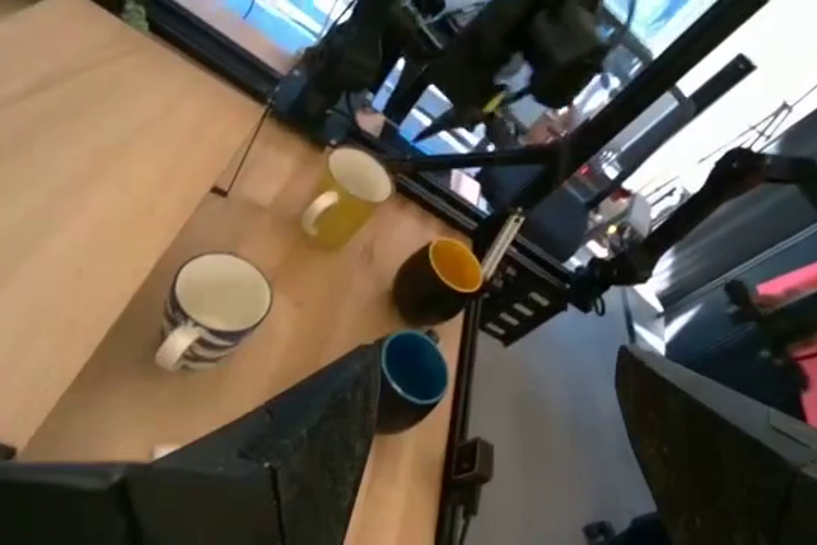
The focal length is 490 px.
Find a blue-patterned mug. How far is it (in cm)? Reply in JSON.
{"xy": [220, 297], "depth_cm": 43.7}
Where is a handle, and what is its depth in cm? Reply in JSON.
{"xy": [185, 333], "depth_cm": 40.9}
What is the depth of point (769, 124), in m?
3.27
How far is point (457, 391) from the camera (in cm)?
70.0
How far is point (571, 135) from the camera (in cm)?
76.5
